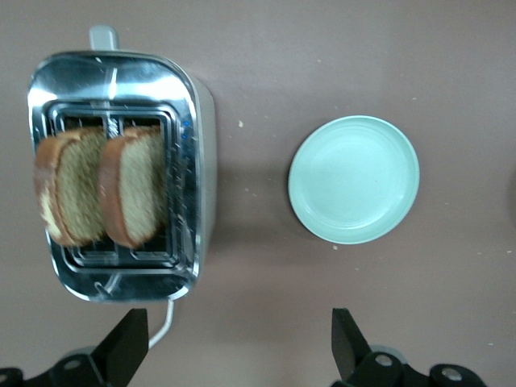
<question>What move, in millimeters along the camera axes (x right, y down, z forward), would bring the gripper's fingertips exactly to the bread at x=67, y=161?</question>
<answer>[-152, -92, 96]</answer>
